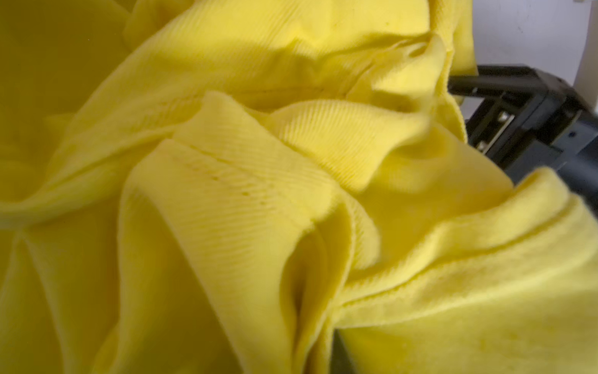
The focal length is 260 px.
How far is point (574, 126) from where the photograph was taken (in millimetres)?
142

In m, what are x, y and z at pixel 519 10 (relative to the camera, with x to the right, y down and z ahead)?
(0.277, -0.208, 0.321)

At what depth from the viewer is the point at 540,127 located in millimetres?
158

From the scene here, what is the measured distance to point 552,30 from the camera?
0.37 metres

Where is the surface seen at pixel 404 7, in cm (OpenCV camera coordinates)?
(4.3, -6.8, 10.4)

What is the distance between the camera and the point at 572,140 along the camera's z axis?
0.14 metres

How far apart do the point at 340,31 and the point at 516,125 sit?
14.2cm

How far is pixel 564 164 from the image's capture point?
0.504 feet

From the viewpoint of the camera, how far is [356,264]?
8.5cm

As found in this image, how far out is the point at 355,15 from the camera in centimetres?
9.6

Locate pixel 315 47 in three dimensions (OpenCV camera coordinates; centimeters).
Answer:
(0.6, -4.7, 9.2)

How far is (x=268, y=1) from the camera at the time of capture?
8.1 cm

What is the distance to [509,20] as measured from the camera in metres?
0.31
